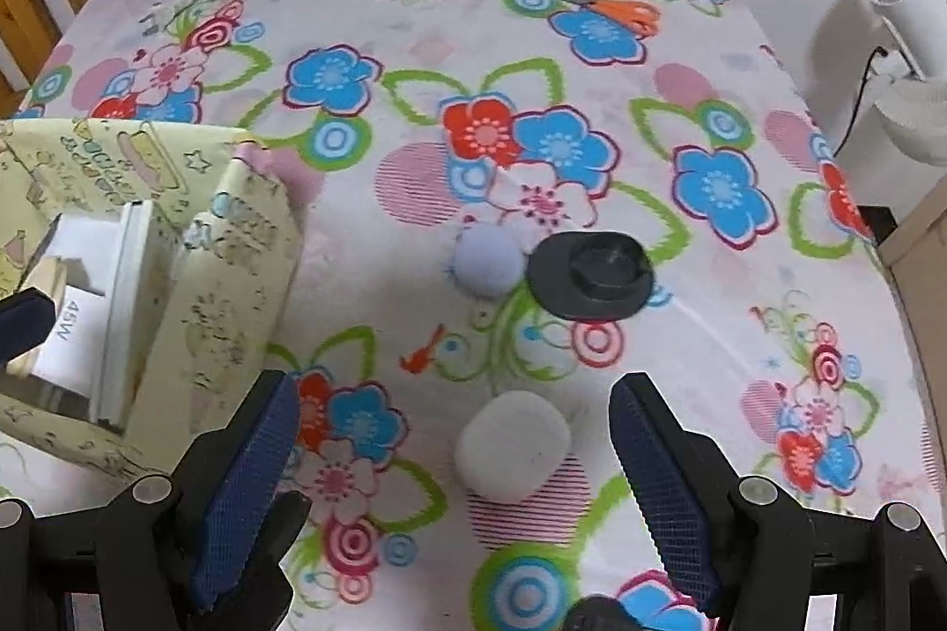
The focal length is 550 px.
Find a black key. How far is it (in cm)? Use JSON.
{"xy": [603, 626], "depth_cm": 19.8}
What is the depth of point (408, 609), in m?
0.205
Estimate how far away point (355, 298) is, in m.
0.288
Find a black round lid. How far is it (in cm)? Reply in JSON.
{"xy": [590, 275], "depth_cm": 27.9}
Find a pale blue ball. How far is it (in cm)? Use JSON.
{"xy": [489, 260], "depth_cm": 29.1}
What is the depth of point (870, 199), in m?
1.047
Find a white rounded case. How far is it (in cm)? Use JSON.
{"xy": [513, 445], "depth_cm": 23.0}
